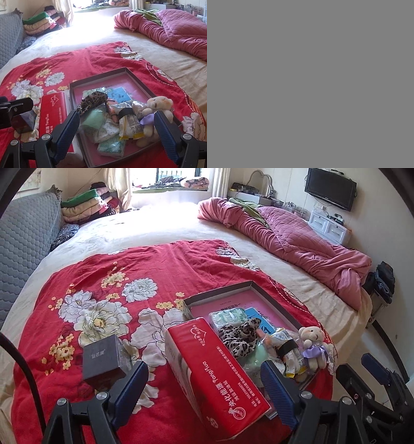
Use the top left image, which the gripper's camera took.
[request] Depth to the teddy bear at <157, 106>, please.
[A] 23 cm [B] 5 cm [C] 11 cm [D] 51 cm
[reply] A
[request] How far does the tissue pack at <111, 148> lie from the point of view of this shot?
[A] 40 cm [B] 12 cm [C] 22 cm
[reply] C
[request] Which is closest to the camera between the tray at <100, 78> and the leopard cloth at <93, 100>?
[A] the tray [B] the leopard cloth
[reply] B
